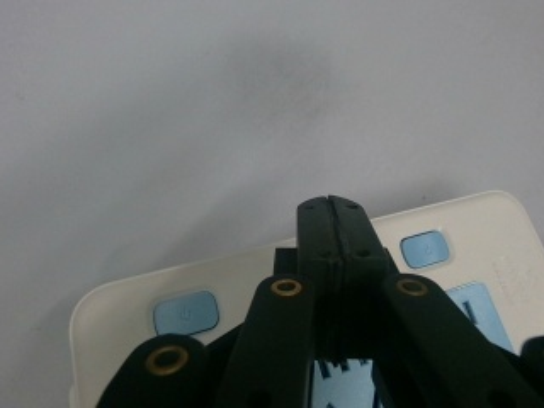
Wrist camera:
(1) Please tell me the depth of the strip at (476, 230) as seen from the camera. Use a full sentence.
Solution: Relative to the camera, the strip at (476, 230) sits at a depth of 0.136 m.
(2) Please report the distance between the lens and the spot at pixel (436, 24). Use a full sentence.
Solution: The picture puts the spot at pixel (436, 24) at a depth of 0.209 m.
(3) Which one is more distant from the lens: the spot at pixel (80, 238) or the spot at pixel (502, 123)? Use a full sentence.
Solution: Seen from the camera, of the spot at pixel (80, 238) and the spot at pixel (502, 123) the further one is the spot at pixel (502, 123).
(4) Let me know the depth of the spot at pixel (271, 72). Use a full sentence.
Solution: The distance between the lens and the spot at pixel (271, 72) is 0.182 m.
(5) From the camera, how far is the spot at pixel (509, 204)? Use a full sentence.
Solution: The spot at pixel (509, 204) is at a depth of 0.142 m.
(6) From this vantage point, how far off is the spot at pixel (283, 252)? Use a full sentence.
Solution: The range from the camera to the spot at pixel (283, 252) is 0.091 m.
